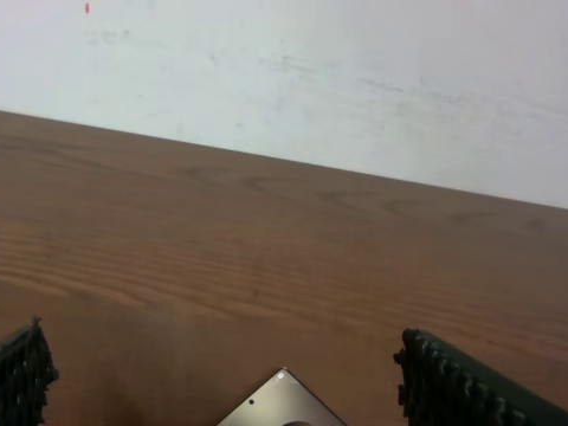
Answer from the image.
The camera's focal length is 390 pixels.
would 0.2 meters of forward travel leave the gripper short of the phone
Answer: no
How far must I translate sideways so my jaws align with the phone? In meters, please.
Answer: right: 0.031
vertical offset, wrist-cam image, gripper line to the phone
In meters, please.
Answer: down: 0.151
